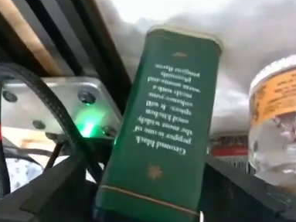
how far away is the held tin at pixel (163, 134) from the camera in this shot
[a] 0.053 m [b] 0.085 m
b
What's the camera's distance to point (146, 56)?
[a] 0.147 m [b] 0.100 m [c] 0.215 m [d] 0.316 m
b
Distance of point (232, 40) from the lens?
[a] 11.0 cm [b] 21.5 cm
a
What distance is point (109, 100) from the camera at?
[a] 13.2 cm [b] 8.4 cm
a
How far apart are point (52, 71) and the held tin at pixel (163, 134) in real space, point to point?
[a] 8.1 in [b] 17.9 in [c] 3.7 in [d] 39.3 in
c
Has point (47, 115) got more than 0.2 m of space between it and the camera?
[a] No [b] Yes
a
